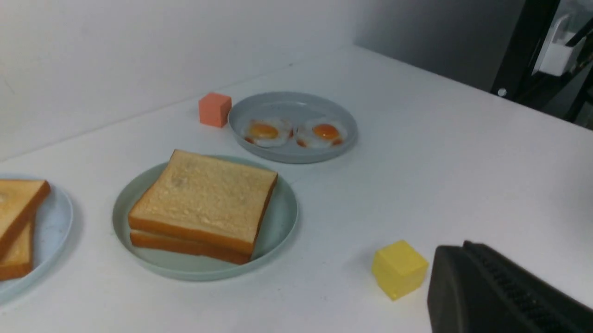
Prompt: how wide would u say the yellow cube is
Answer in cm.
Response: Approximately 4.8cm

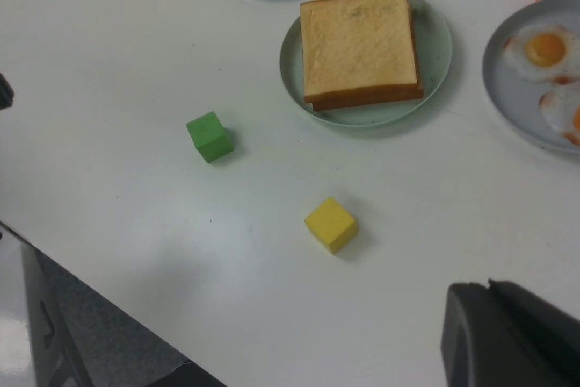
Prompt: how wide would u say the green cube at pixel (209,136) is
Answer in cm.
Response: Approximately 3.7cm

